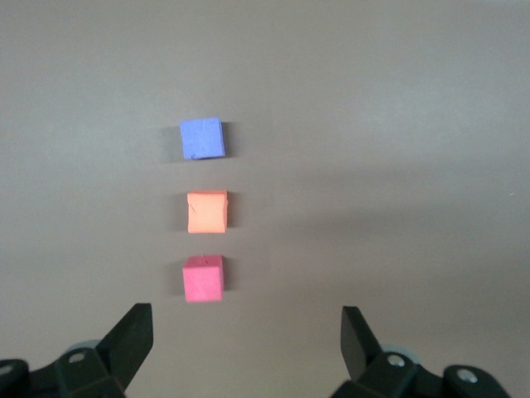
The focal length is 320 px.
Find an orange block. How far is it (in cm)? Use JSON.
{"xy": [207, 205], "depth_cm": 51.3}
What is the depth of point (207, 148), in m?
0.501
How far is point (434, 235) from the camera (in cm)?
61.3
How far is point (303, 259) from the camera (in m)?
0.601
